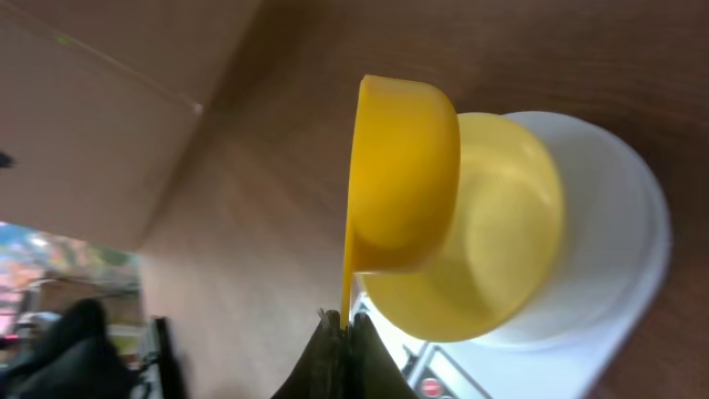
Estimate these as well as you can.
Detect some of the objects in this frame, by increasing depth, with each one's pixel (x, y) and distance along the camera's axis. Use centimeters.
- white plate: [609, 216], 17.2 cm
- yellow bowl: [502, 244], 20.1 cm

